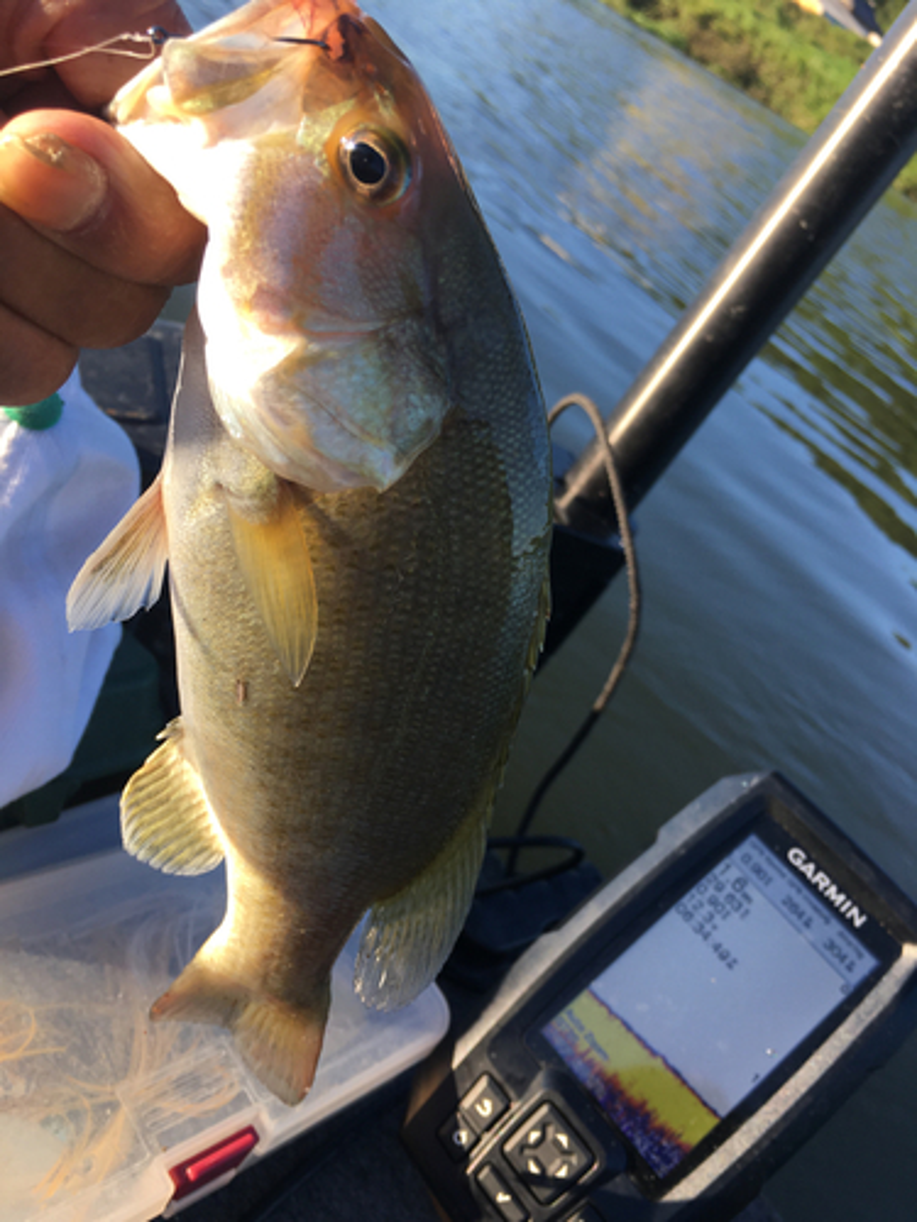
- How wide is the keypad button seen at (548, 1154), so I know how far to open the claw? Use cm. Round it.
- around 2 centimeters
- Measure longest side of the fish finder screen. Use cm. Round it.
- around 7 centimeters
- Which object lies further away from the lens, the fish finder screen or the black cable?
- the black cable
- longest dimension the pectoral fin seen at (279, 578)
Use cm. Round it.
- around 3 centimeters
